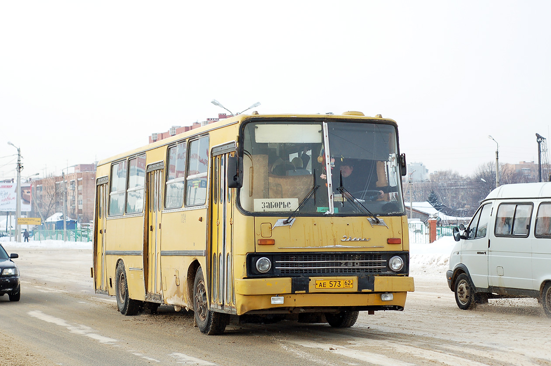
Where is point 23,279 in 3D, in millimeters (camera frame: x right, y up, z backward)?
(-9039, -3478, -25484)

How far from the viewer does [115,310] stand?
1521 centimetres

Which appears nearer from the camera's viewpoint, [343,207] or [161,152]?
[343,207]

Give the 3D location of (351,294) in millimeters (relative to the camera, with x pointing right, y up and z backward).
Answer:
(984, -1456, -9250)

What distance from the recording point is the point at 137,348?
9266 millimetres

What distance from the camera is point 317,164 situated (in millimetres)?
9445

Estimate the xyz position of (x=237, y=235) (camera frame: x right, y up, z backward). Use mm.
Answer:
(-487, -680, -9219)

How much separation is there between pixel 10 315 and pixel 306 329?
6397 mm

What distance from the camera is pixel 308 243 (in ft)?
30.0

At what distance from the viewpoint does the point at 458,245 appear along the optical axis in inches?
577

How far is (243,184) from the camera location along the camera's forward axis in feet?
30.5

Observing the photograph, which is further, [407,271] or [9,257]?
[9,257]

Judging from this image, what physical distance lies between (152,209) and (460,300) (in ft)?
20.7

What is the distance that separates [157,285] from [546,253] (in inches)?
264

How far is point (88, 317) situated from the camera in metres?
13.4

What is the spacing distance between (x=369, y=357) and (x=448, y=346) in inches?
52.5

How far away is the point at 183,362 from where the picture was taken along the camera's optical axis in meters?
8.03

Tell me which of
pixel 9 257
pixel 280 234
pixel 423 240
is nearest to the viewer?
pixel 280 234

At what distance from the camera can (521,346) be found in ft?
29.0

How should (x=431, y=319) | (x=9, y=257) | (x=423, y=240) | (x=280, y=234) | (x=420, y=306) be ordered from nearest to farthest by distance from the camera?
1. (x=280, y=234)
2. (x=431, y=319)
3. (x=420, y=306)
4. (x=9, y=257)
5. (x=423, y=240)

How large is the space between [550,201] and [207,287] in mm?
6335

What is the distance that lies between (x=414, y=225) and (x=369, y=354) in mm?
32375

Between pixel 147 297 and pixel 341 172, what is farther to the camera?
pixel 147 297
